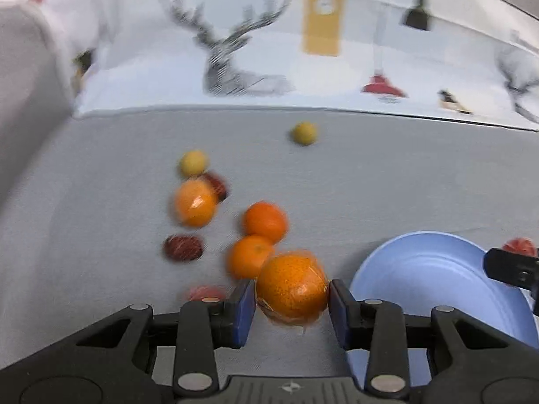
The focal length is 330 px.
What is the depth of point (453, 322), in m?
0.084
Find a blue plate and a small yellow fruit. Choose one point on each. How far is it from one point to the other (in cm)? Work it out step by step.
Blue plate: at (419, 271), depth ≈ 28.5 cm
Small yellow fruit: at (194, 162), depth ≈ 30.4 cm
Offset in the image plane ≈ 23.6 cm
Depth offset = 30.4 − 28.5 = 1.9 cm
Total distance = √(offset in the image plane² + depth offset²) = √(23.6² + 1.9²) = 23.7 cm
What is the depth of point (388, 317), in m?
0.091
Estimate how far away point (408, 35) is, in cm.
49.1
